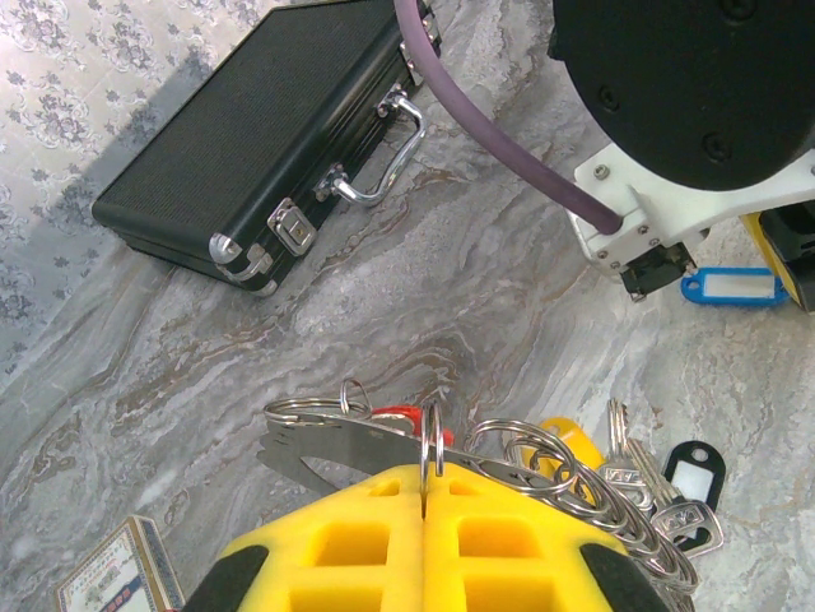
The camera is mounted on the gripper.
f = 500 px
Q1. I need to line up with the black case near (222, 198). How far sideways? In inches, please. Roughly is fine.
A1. Left 6 inches

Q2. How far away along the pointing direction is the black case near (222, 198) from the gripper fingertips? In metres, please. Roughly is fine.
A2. 0.29 metres

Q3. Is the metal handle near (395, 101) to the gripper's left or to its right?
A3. Left

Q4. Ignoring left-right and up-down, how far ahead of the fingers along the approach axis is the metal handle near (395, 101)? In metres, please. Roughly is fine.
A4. 0.38 metres

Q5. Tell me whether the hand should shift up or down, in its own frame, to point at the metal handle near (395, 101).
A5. Up

